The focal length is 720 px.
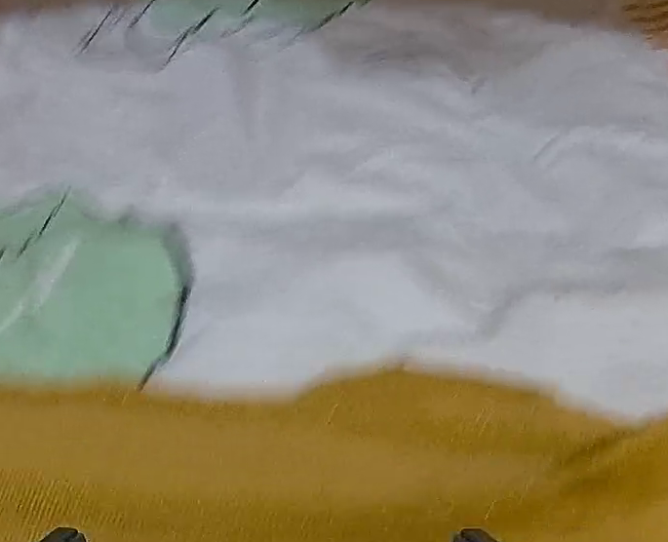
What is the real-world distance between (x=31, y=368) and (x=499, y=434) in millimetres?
156

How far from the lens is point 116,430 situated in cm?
20.3

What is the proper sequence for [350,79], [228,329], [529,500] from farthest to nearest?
[350,79] → [228,329] → [529,500]

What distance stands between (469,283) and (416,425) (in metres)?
0.076

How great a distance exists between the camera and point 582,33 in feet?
1.791

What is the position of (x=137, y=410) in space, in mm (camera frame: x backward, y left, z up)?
(-210, 59, -41)

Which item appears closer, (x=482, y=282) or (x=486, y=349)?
(x=486, y=349)

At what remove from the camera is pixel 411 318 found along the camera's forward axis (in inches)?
9.44

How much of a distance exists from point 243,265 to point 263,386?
63mm

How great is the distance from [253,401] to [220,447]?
0.020 m

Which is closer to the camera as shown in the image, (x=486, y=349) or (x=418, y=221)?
(x=486, y=349)

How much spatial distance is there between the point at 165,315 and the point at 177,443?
62 millimetres

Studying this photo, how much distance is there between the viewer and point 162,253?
274 mm

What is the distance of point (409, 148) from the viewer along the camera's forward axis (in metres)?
0.359

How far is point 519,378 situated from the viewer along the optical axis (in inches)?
8.58

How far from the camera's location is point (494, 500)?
177mm

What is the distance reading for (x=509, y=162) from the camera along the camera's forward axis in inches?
13.78

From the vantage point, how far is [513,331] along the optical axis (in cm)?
23.7

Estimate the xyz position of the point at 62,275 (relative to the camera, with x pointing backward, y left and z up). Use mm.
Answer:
(-273, 106, 0)

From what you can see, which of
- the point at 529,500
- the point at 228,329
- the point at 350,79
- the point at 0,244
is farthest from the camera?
the point at 350,79

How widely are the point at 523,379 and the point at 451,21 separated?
423 millimetres

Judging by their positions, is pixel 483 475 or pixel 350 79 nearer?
pixel 483 475

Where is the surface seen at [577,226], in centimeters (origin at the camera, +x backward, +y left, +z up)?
(-29.9, -10.4, 2.1)
